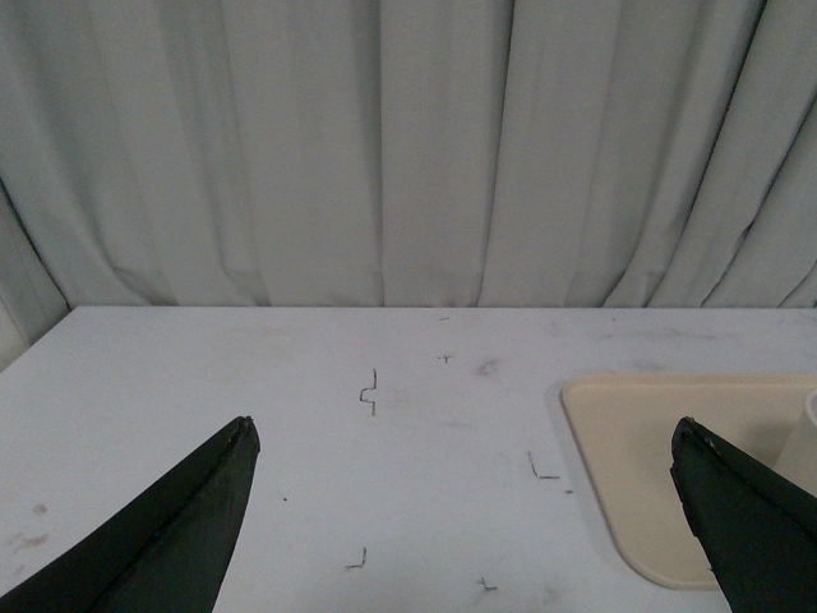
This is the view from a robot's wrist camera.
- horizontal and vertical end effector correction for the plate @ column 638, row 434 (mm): right by 199 and down by 252
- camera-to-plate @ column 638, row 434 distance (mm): 455
